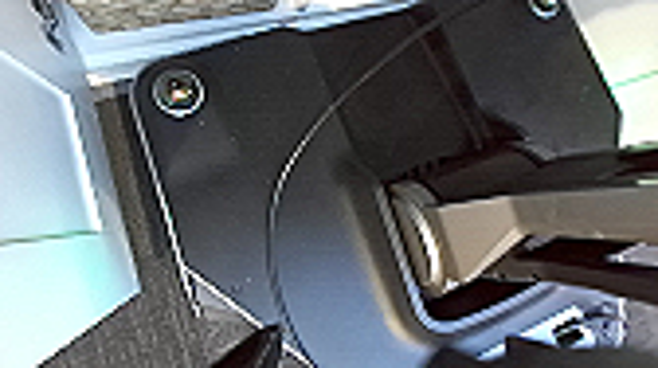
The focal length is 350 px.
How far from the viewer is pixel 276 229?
395mm

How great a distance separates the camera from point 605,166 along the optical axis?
256 millimetres

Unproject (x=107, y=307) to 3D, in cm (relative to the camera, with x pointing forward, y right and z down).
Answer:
(42.4, -26.3, 13.8)

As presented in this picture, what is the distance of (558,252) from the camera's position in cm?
24.7

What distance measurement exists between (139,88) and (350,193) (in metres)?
0.27

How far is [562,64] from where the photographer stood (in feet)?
1.70

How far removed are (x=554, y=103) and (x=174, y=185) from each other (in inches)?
20.53

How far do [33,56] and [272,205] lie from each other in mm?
330

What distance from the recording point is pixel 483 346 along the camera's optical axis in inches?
15.92

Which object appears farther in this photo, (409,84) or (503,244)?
(409,84)

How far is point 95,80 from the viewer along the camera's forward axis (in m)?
0.61

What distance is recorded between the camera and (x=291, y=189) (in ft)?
1.33

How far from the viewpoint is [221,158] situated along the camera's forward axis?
399 mm

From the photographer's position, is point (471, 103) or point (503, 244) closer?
point (503, 244)

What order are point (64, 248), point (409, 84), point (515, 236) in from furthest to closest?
1. point (409, 84)
2. point (64, 248)
3. point (515, 236)

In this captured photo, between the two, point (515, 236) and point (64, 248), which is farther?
point (64, 248)

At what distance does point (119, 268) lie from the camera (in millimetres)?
484

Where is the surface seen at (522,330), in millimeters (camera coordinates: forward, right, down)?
(420, 238, 165)

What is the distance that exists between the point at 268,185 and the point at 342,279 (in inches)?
5.35

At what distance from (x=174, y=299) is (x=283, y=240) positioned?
36.4 centimetres

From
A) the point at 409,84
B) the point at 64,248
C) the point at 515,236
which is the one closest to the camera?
the point at 515,236

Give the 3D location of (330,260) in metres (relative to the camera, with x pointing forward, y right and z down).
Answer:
(0.398, 0.007, 0.076)

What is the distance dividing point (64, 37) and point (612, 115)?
0.81m
